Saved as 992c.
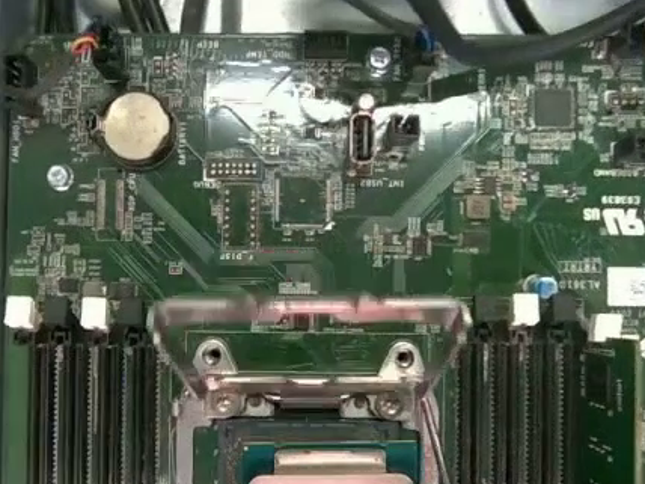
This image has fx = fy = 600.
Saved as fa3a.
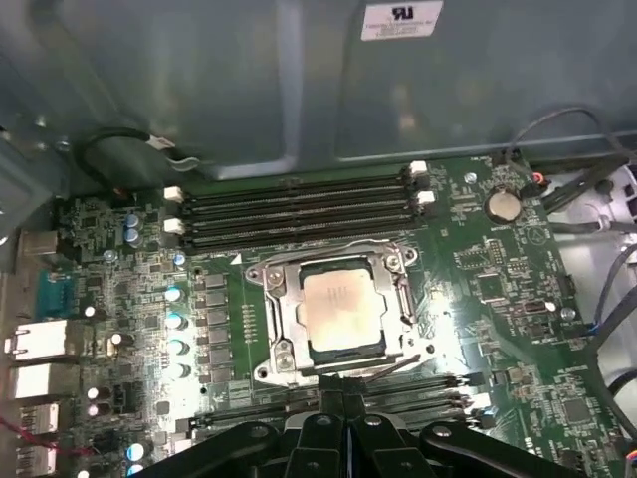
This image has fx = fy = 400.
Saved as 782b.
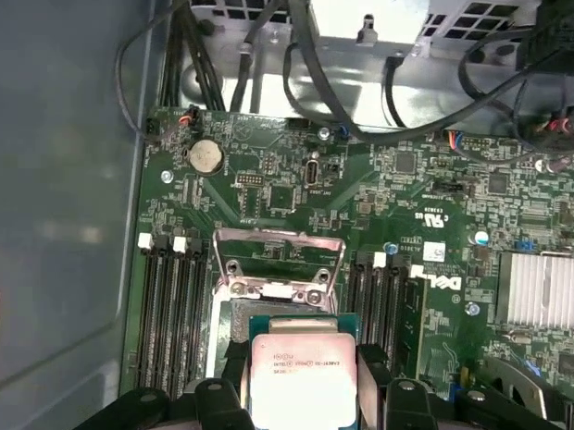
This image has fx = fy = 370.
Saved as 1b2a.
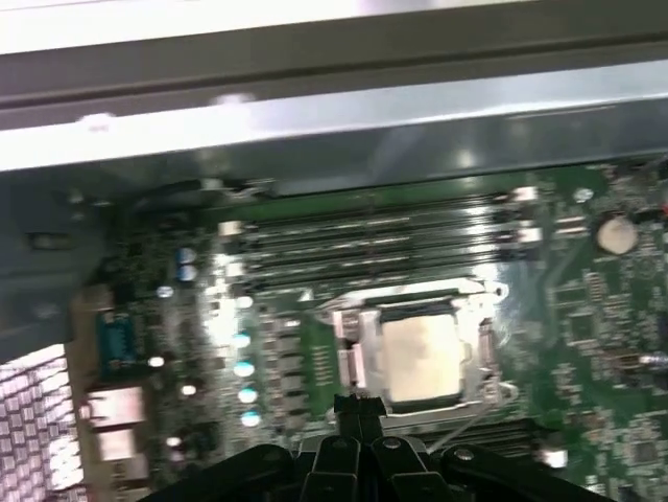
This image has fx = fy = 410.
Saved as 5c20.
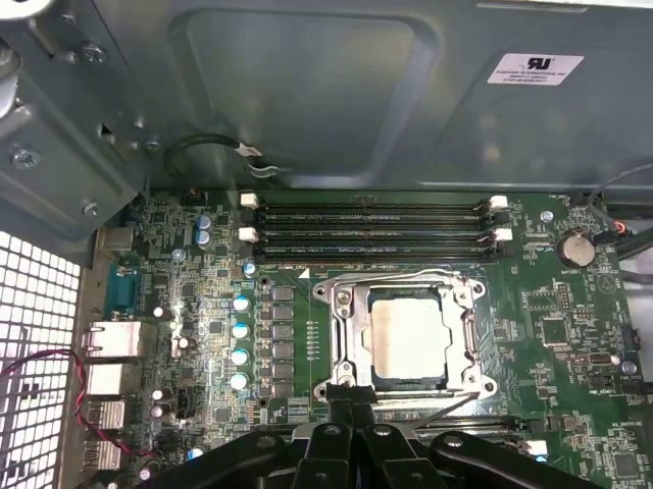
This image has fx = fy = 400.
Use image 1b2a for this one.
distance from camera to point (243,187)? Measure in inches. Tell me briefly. Roughly 7.7 in.
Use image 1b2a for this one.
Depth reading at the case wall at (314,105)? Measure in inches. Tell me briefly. 2.8 in or so.
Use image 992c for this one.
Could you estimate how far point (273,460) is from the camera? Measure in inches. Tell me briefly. Maybe 5.6 in.
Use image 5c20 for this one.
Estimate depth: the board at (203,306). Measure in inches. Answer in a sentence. That's 9.1 in.
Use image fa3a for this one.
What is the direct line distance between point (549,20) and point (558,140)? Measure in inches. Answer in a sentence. My estimate is 4.9 in.
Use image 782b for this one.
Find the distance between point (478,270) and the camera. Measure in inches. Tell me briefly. Depth: 8.9 in.
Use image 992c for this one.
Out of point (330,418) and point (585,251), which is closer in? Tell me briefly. Point (330,418), by the look of it.
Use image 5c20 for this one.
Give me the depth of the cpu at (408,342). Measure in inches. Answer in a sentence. The depth is 8.9 in.
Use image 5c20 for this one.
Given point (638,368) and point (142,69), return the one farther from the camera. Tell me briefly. Point (638,368), by depth.
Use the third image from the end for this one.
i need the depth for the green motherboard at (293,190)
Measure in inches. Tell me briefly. Roughly 9.0 in.
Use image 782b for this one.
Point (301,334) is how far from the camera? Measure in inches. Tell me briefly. Maybe 5.7 in.
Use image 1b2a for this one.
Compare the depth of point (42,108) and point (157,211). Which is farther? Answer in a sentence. The more distant is point (157,211).
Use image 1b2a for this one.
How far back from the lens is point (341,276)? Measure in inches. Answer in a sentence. I'd estimate 8.8 in.
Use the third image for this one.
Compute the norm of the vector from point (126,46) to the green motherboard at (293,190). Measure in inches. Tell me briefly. About 4.8 in, straight-line.
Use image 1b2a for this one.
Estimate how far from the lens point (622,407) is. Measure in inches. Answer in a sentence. It's roughly 9.1 in from the lens.
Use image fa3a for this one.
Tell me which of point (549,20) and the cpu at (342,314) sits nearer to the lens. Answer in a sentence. It's point (549,20).
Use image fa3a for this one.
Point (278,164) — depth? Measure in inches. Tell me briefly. 9.9 in.
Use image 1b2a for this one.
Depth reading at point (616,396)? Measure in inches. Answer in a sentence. The depth is 9.0 in.
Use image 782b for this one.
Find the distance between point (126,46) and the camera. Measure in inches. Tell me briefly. Maybe 7.7 in.
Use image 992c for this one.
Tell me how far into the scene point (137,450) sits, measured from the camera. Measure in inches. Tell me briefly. Estimated at 6.7 in.
